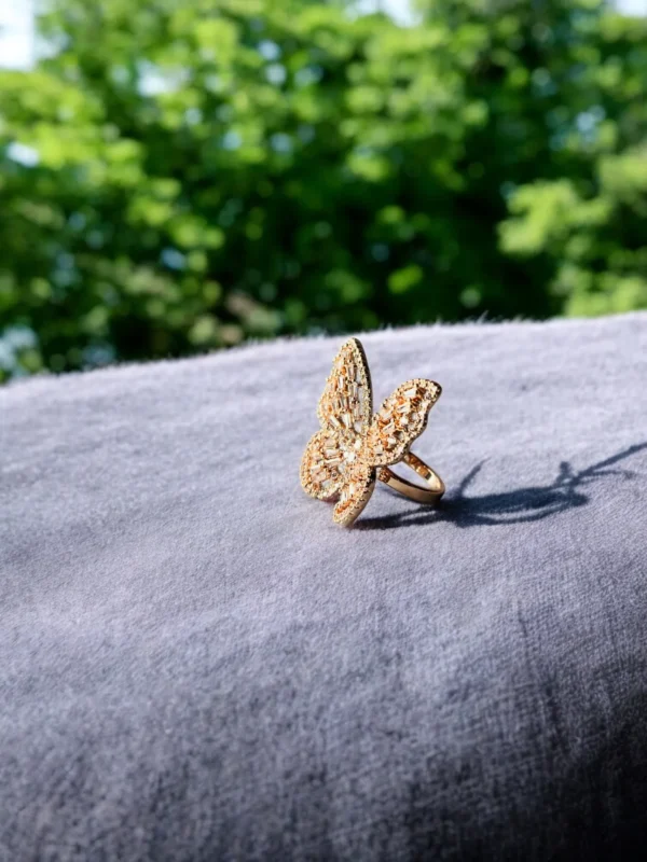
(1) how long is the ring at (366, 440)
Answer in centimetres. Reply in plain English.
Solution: I'd put the ring at (366, 440) at 3.9 cm.
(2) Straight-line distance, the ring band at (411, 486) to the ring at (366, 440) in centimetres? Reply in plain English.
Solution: Close to 1.4 cm.
